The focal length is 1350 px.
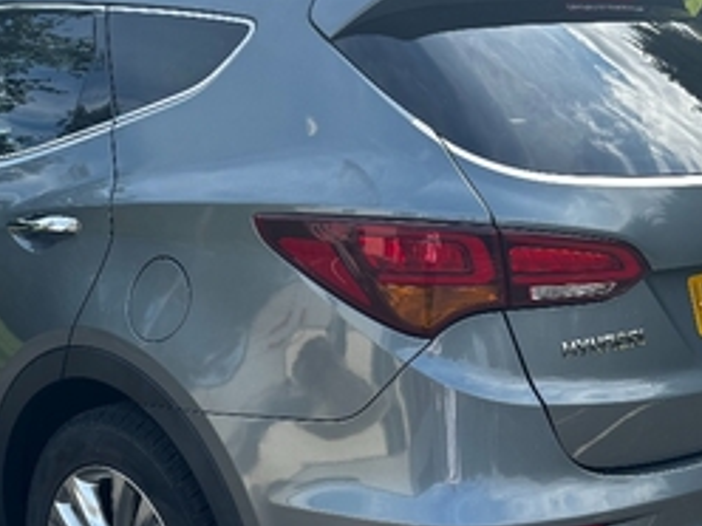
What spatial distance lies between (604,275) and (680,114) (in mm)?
593

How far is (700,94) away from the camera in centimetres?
319

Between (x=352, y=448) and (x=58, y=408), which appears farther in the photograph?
(x=58, y=408)

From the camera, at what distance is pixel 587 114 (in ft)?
9.48

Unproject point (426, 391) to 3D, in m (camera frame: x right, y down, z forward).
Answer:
(0.14, 0.24, 2.55)

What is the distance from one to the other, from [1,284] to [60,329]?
0.98 ft

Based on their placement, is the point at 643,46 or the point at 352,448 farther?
the point at 643,46

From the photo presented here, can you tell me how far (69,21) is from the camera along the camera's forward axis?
3.53m

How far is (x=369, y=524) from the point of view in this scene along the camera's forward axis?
2595mm

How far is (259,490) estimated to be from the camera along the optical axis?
272 cm

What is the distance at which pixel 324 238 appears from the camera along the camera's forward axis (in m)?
2.66

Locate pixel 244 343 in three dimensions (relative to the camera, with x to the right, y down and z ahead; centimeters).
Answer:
(-22, 17, 275)

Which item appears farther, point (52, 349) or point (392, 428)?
point (52, 349)

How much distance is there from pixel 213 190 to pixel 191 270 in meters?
0.18

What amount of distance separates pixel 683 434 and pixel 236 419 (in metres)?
0.89

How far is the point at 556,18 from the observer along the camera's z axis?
3126 millimetres

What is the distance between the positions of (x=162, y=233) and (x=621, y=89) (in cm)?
105

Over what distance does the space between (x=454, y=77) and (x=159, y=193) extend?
691 millimetres

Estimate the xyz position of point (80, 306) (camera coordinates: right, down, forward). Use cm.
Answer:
(-63, 10, 310)

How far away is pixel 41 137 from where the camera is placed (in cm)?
340

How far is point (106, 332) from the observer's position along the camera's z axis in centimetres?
302
